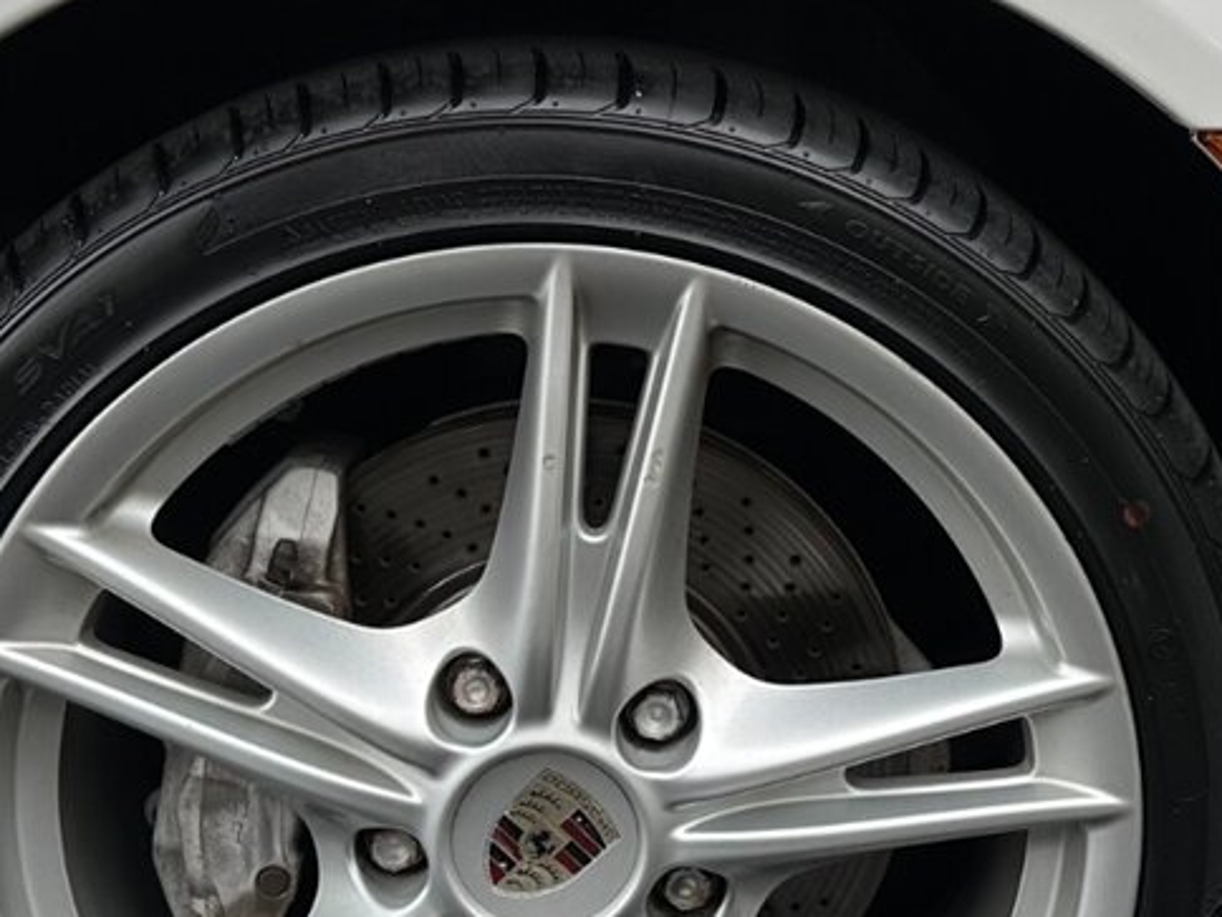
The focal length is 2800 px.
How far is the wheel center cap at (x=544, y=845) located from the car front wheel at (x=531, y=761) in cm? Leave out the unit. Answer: 3.8
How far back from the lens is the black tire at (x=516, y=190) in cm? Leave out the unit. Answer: 111.4
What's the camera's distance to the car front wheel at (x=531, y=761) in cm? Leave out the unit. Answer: 114.5
